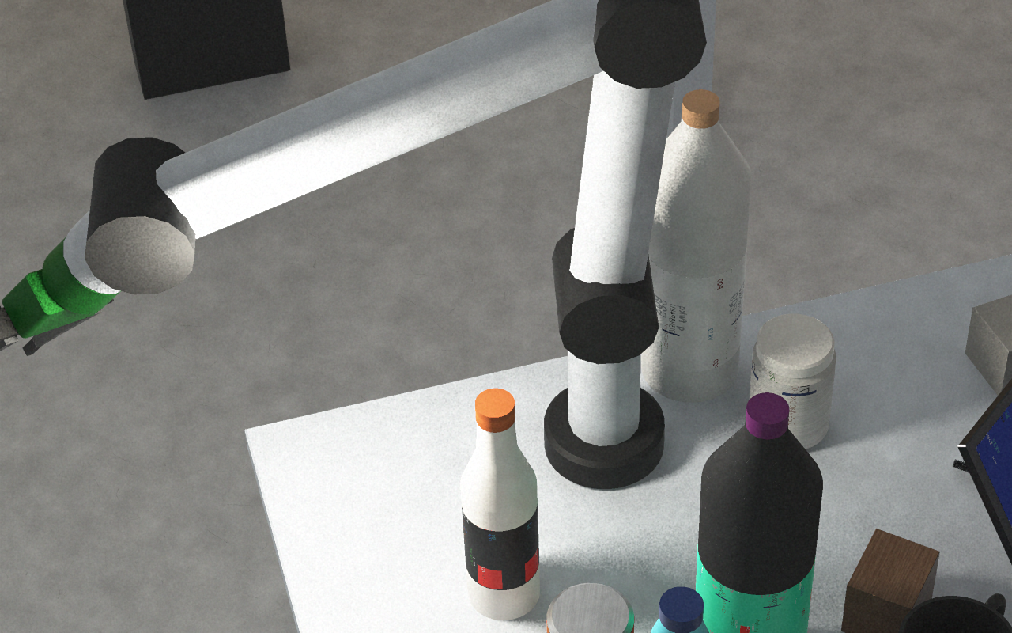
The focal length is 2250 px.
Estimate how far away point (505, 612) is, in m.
1.834
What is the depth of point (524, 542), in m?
1.780
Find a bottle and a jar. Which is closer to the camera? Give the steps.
Bottle: at (759, 526), depth: about 160.3 cm
Jar: at (797, 372), depth: about 188.4 cm
Depths: 160.3 < 188.4
Closer: bottle
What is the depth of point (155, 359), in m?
3.221
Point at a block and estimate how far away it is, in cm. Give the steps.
Position in the image: (888, 584)
Opposite edges: (850, 576), (921, 602)
Apparent span = sqrt((921 - 850)^2 + (602 - 576)^2) = 76 px
Physical span: about 5.8 cm
Distance from the camera = focal length * physical span / apparent span = 2250 * 5.8 / 76 = 171.7 cm
